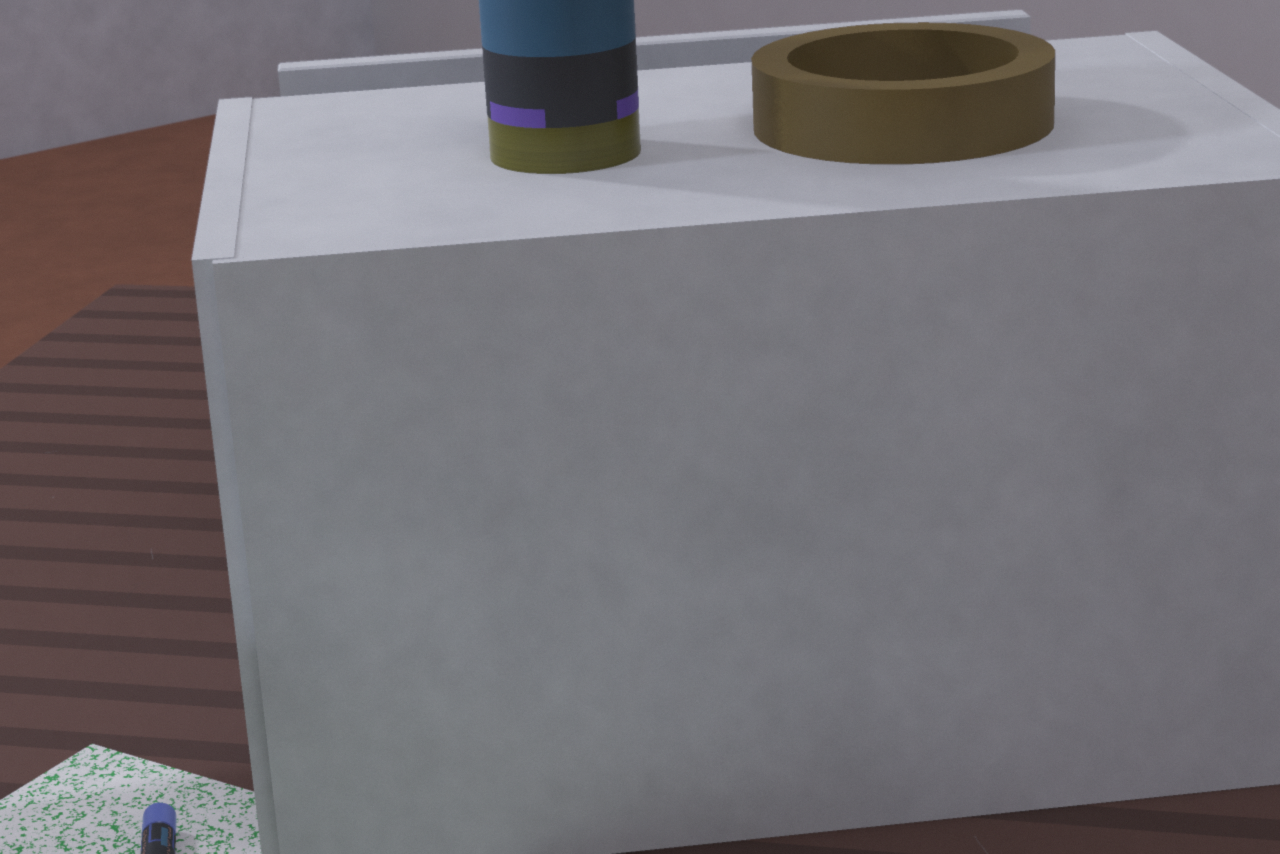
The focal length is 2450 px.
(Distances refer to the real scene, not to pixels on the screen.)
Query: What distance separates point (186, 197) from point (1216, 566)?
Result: 133.7 inches.
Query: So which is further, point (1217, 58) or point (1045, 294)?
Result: Point (1217, 58).
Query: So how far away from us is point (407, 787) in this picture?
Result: 30.4 inches.
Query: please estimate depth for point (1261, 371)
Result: 29.8 inches.
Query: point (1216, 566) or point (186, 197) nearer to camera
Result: Point (1216, 566).
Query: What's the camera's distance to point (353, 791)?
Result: 30.3 inches.
